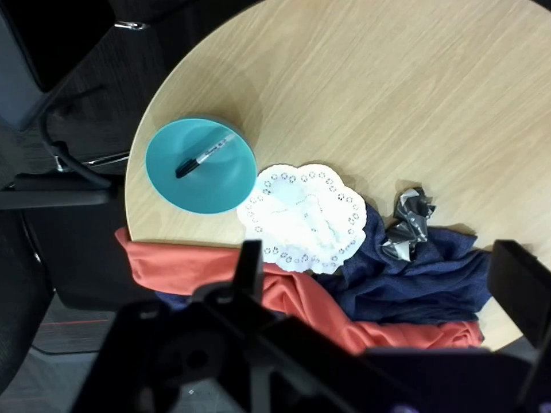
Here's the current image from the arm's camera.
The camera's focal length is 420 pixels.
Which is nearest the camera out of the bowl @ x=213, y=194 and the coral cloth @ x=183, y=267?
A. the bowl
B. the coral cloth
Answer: A.
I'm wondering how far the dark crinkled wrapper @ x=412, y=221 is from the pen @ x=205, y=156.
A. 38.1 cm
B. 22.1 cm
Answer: A.
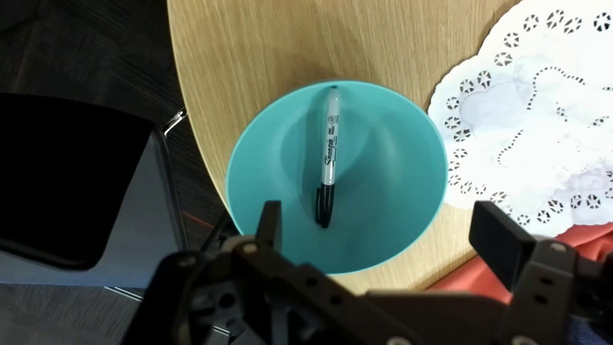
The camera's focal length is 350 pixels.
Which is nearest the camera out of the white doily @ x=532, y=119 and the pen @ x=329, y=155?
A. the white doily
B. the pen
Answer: B.
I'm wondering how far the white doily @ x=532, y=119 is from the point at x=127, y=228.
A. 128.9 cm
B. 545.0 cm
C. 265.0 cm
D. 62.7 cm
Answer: D.
